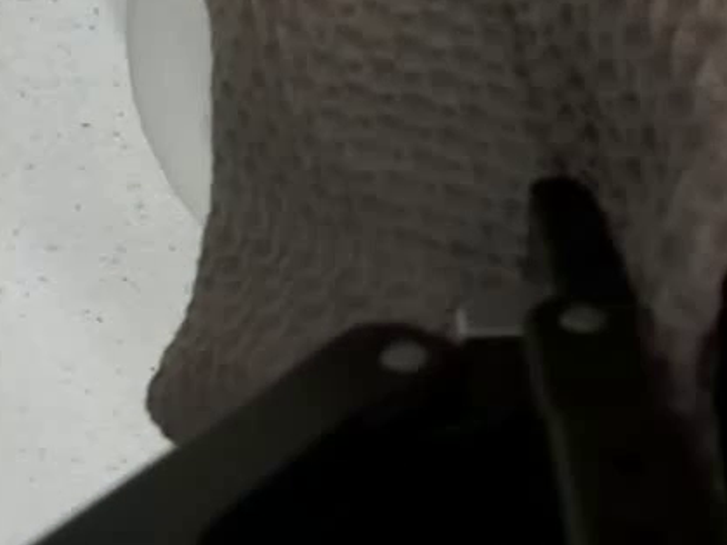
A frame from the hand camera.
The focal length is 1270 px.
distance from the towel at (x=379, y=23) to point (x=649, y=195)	0.045 m
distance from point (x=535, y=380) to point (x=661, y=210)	0.040 m
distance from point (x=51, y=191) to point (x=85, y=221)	0.018 m
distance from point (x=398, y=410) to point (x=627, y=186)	0.049 m
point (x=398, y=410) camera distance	0.115 m
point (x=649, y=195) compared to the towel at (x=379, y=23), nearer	point (x=649, y=195)
